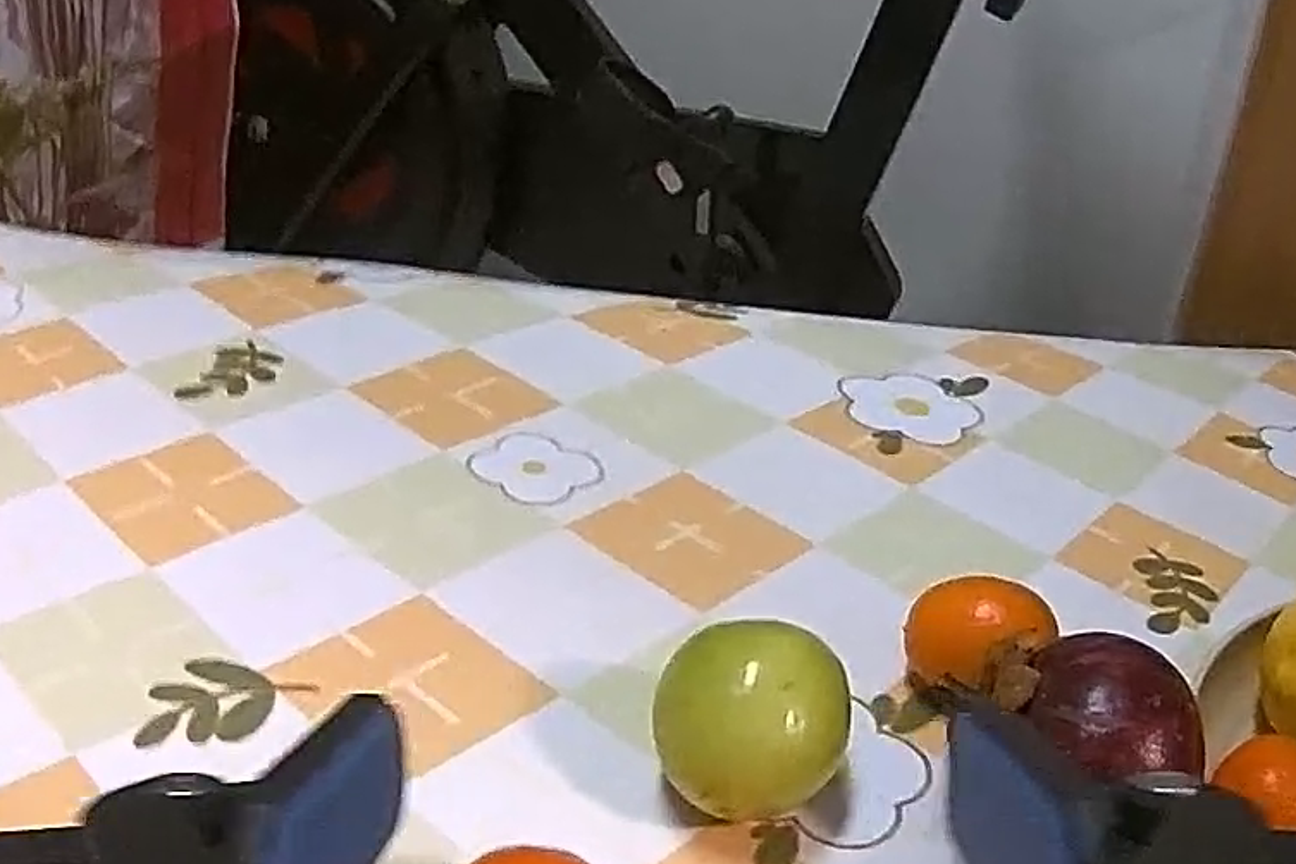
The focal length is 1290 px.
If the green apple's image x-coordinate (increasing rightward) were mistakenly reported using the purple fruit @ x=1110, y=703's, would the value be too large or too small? too large
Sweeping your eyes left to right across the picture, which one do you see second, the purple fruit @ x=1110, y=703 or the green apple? the purple fruit
